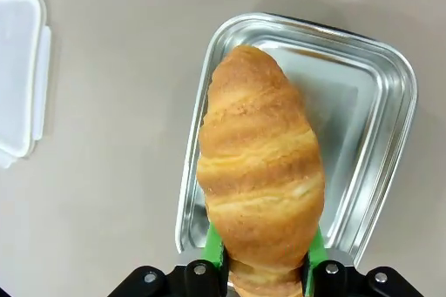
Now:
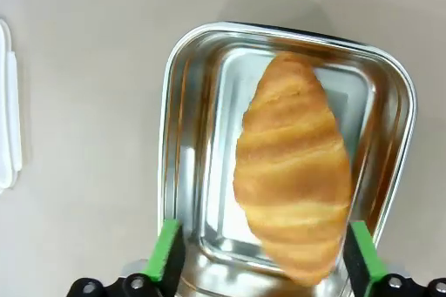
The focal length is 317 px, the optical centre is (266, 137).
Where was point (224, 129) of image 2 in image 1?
hidden
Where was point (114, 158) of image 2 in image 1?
[138, 132]
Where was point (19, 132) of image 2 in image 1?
[44, 102]
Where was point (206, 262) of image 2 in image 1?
hidden
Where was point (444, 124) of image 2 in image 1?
[440, 122]
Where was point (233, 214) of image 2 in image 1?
hidden
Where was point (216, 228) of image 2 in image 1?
hidden
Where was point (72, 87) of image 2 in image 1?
[105, 63]
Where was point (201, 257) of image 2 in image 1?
hidden
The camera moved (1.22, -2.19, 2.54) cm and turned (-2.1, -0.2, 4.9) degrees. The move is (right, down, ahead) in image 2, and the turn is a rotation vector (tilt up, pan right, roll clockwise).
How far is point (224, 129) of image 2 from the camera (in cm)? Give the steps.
Match in image 1: hidden, so can't triangulate
Estimated depth ~ 21.4 cm
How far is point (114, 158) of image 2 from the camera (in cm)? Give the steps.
Match in image 1: (138, 132)
Lens distortion: too large to triangulate
Estimated depth ~ 24.0 cm
